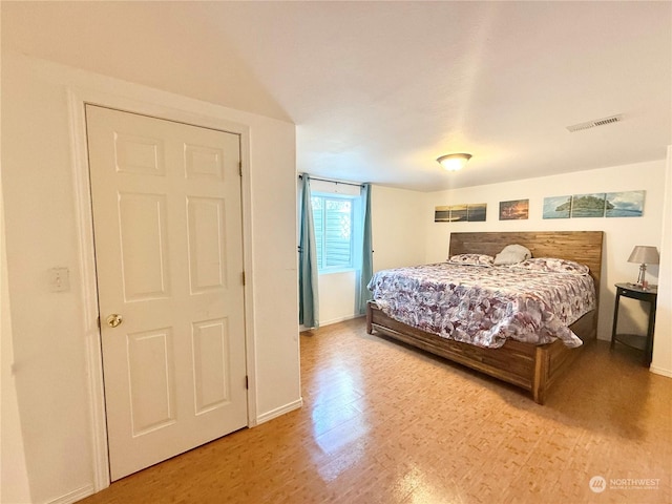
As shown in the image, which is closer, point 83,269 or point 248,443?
point 83,269

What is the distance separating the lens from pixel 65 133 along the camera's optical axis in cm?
135

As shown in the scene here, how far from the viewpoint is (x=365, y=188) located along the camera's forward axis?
4.38 metres

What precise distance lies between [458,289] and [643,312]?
234 centimetres

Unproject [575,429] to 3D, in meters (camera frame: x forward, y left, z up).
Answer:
(1.93, -1.63, -1.21)

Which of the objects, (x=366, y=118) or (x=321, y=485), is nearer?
(x=321, y=485)

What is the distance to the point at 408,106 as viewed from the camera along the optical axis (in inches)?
69.5

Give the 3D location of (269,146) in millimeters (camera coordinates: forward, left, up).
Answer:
(1963, 462, 732)

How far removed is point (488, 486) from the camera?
4.92ft

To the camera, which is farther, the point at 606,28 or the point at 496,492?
the point at 496,492

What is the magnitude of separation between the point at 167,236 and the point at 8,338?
2.50ft

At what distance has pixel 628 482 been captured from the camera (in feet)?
4.96

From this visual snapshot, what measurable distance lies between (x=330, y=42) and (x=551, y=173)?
3857 mm

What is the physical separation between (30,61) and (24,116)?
25 cm

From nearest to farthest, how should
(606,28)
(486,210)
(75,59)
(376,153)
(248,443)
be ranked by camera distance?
(606,28), (75,59), (248,443), (376,153), (486,210)

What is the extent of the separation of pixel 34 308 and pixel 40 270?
0.18 metres

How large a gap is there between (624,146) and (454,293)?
201 cm

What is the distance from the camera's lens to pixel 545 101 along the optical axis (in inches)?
66.3

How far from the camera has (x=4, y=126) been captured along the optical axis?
1228 millimetres

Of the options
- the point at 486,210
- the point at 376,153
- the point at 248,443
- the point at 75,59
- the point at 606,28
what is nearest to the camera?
the point at 606,28

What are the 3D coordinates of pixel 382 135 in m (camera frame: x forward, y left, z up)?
(2.31, -0.38, 0.95)

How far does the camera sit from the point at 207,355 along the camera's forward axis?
180cm

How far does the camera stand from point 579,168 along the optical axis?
11.3 ft
